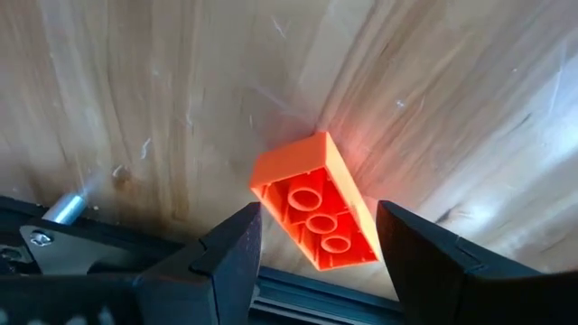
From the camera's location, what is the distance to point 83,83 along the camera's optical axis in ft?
0.375

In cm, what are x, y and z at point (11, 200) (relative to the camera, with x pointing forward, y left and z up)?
(17.1, 16.6, -2.2)

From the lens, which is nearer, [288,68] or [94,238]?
[288,68]

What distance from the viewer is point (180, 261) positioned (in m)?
0.063

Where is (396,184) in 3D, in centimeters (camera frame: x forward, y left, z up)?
(13.3, -4.7, -1.0)

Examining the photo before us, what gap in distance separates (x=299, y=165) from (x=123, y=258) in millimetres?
116

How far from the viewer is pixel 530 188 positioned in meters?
0.127

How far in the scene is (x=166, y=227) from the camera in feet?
0.576

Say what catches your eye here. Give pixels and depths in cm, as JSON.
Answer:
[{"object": "orange-red block", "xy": [315, 203], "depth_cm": 11.4}]

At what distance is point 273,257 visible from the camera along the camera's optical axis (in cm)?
18.6

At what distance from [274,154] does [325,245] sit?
0.156 feet

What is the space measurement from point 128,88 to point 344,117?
0.085 m

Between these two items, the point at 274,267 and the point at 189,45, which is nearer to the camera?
the point at 189,45

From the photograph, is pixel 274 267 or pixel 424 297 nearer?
pixel 424 297

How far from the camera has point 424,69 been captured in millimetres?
97

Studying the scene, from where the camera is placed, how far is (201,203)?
0.515 ft

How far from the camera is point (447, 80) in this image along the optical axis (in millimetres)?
99

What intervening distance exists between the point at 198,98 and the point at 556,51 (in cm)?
12.1
